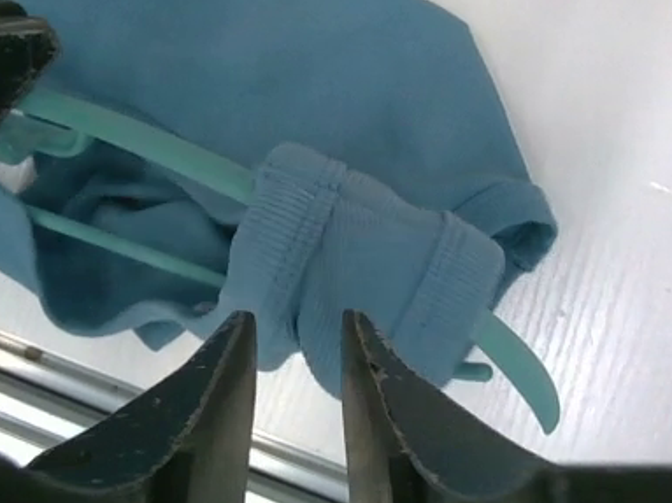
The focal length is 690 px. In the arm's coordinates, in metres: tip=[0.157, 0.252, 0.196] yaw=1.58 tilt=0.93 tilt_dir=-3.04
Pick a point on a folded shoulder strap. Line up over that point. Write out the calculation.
Folded shoulder strap: at (358, 260)
Where the gripper would land: (320, 309)
Gap right in the image ≈ 0.011 m
Gap up in the image ≈ 0.014 m
Image right, in the arm's axes = (cos(yaw), sin(yaw)) = (cos(1.58), sin(1.58)) = (-0.009, 1.000)
Image up, in the arm's axes = (-sin(yaw), cos(yaw)) = (-1.000, -0.009)
Move = gap right · image right + gap up · image up = 0.011 · (-0.009, 1.000) + 0.014 · (-1.000, -0.009) = (-0.014, 0.011) m
Target = tip + move = (0.157, 0.252) + (-0.014, 0.011) = (0.143, 0.263) m
Distance to move = √((-0.014)² + 0.011²) = 0.018 m
Already lined up (within 0.02 m)? 0.018 < 0.02, so yes
